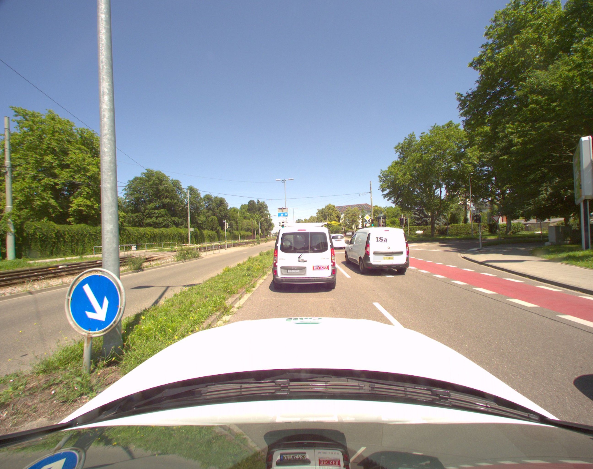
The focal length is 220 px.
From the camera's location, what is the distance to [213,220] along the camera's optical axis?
5598 cm

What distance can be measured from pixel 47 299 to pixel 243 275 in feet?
17.0

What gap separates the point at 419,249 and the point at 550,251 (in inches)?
316

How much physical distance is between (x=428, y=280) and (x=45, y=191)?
3603cm

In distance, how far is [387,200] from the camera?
4474 cm

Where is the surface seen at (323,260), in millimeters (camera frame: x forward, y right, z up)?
(5749, 593, -696)

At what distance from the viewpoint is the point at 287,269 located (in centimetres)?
567

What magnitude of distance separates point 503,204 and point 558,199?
5.12 m

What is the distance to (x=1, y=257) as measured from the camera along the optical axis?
15714 mm

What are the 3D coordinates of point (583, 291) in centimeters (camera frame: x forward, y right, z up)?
(558, 711, -145)

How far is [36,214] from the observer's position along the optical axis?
24.6 metres

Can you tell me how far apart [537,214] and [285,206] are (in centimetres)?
2409

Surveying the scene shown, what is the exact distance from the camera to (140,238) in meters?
29.7

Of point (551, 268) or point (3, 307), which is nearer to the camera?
point (3, 307)

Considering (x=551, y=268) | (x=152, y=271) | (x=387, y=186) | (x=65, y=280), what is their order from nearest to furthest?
(x=551, y=268) < (x=65, y=280) < (x=152, y=271) < (x=387, y=186)

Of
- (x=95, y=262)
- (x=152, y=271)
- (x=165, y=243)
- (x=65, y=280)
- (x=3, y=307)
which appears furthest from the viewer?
(x=165, y=243)

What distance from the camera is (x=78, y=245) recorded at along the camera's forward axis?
70.5 ft

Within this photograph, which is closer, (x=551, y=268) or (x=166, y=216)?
(x=551, y=268)

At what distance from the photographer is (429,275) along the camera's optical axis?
313 inches

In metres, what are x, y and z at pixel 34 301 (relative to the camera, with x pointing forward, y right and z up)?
(5.96, -7.14, -1.80)

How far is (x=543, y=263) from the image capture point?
30.3 feet

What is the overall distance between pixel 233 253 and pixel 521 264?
1953cm

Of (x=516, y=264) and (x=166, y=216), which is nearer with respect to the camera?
(x=516, y=264)
